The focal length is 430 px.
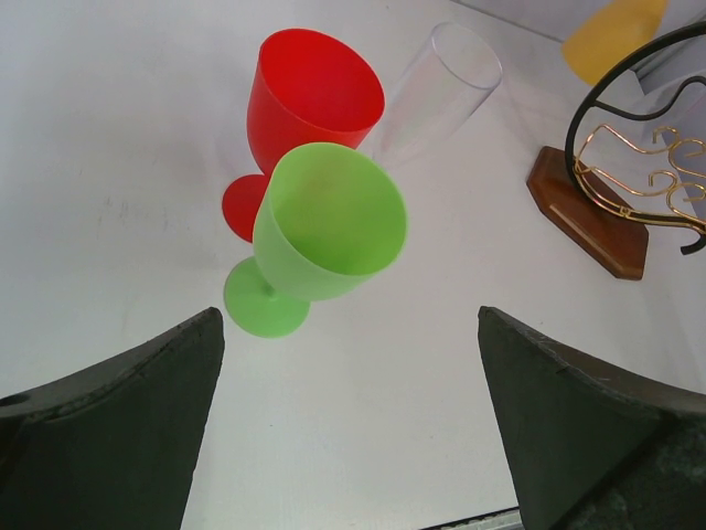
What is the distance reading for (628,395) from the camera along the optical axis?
73 mm

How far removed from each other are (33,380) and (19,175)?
159 mm

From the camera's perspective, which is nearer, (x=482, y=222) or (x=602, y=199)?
(x=482, y=222)

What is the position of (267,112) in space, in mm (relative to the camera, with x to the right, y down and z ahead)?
(-53, -91, 254)

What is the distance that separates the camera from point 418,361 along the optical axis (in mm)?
413

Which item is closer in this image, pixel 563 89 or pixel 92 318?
pixel 92 318

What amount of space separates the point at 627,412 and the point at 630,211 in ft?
2.05

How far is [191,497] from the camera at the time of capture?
29.8 cm

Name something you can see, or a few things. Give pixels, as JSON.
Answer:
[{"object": "green glass", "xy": [329, 222]}]

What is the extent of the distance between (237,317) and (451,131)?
0.728ft

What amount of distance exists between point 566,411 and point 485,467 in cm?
35.9

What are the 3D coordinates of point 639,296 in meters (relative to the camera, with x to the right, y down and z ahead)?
(0.397, 0.043, 0.597)

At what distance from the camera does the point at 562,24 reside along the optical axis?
0.78m

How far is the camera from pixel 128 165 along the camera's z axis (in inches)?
14.43

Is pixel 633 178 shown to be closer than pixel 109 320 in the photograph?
No

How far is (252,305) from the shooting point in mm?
365

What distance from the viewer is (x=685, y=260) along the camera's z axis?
687 mm

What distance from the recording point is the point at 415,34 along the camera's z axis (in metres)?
0.61
